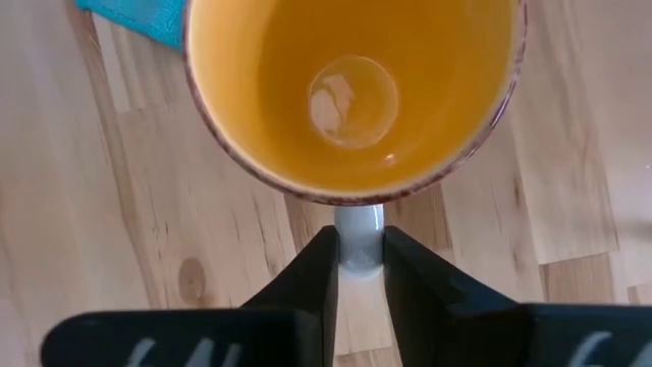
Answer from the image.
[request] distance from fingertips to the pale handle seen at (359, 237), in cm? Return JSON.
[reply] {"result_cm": 1.2}
